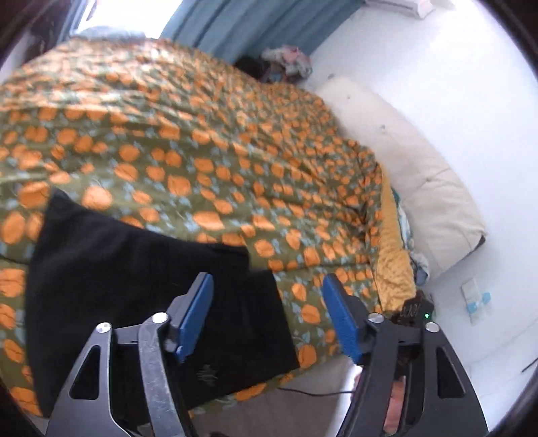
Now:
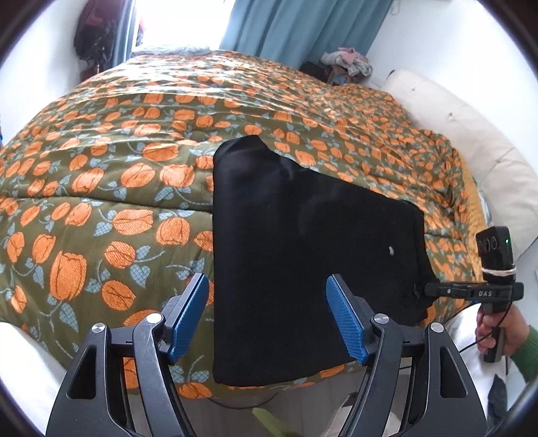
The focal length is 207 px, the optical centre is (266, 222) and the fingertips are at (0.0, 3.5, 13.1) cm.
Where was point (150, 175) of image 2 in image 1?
[21, 229]
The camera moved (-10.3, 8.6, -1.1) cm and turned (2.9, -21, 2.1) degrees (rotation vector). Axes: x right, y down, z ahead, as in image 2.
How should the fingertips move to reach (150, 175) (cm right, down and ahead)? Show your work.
In image 1: (21, 229)
Lens distortion: too large to triangulate
Depth ≈ 22.6 cm
Right of the camera ≈ -14.4 cm
Down from the camera ≈ -5.9 cm
From the fingertips = (right, down, depth) − fingertips = (-14.4, -5.9, 22.6) − (0.0, 3.5, 13.1) = (-14.4, -9.4, 9.5) cm
Between the fingers? no
